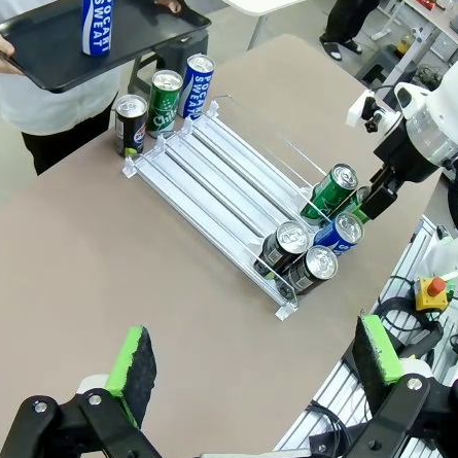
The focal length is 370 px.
1. The green can located at column 167, row 82 is not as close as the blue can located at column 343, row 233 to which side edge of the photo, left or right?
right
2. In a horizontally flipped copy of this image, which side of the green can located at column 167, row 82 would the blue can located at column 343, row 233 be on, left or right?
left
3. If a waterline drawn on the image rose steadily from its bottom edge, which of the green can located at column 167, row 82 or the blue can located at column 343, row 233 would it reach first?
the blue can
